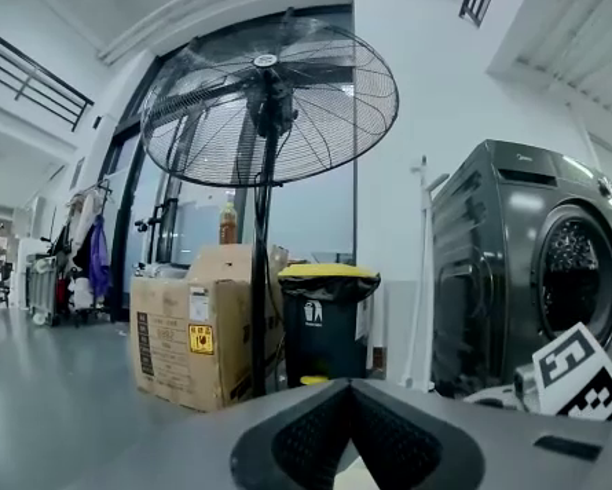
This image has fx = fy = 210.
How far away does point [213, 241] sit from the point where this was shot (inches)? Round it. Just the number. 72
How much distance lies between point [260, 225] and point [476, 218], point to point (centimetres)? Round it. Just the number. 59
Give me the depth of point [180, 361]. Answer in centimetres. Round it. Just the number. 65
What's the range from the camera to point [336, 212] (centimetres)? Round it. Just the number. 161
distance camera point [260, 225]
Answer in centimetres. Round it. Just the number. 55
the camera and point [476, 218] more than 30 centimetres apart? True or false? true
